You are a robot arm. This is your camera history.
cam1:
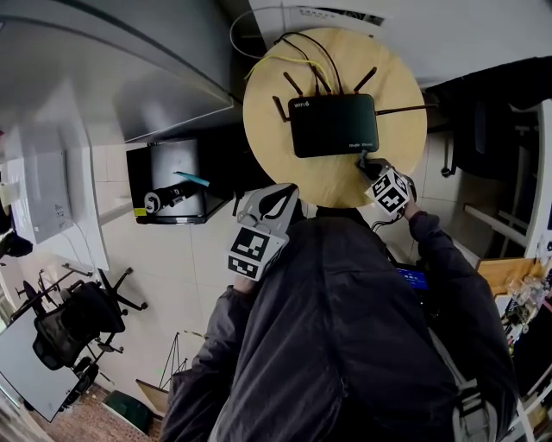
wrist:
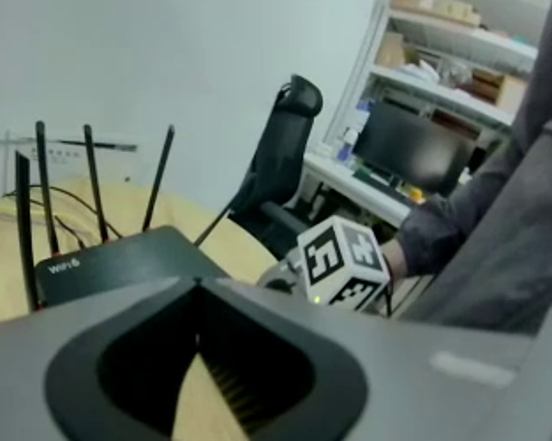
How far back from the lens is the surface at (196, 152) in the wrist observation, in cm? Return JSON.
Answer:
{"estimate_cm": 73.5}
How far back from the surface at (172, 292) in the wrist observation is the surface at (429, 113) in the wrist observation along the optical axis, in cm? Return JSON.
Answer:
{"estimate_cm": 181.2}
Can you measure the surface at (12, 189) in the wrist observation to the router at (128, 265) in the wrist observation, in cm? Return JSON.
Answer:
{"estimate_cm": 36.0}
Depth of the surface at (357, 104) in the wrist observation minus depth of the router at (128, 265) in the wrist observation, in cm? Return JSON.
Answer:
{"estimate_cm": 132.4}
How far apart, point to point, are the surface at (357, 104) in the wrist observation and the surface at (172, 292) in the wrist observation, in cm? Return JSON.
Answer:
{"estimate_cm": 182.3}
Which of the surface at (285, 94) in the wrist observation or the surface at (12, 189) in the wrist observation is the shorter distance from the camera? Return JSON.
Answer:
{"estimate": "surface at (12, 189) in the wrist observation"}
